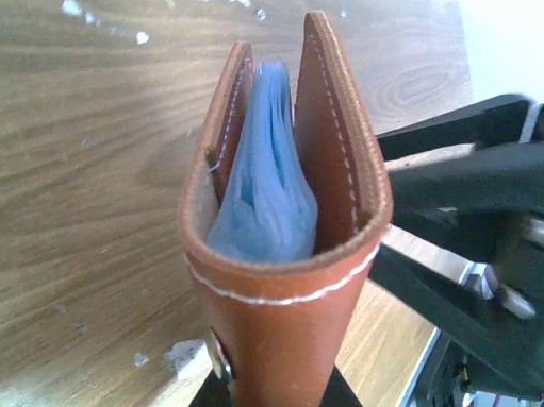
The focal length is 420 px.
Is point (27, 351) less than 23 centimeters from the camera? Yes.
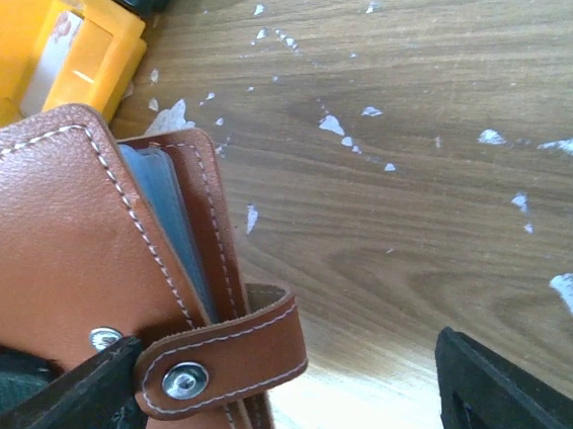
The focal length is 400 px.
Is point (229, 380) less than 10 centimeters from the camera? Yes.
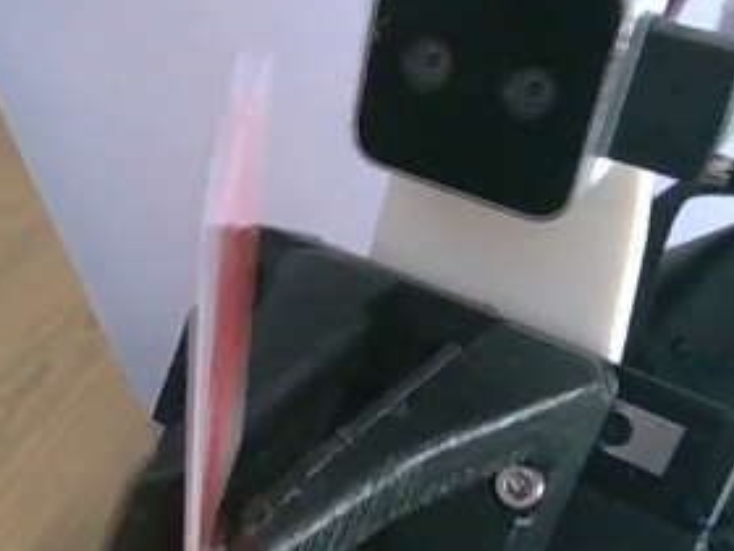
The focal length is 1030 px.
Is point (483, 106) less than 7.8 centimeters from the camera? No.
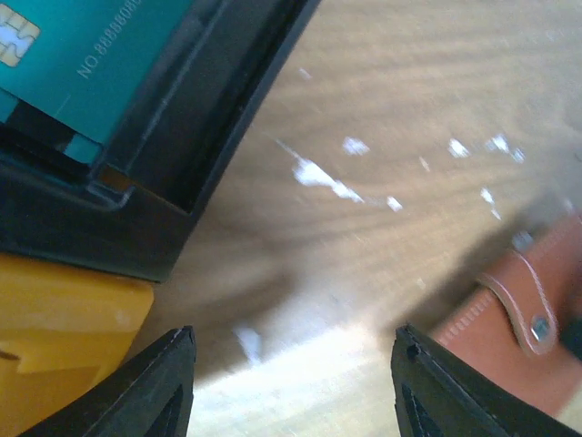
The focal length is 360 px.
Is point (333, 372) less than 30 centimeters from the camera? Yes.
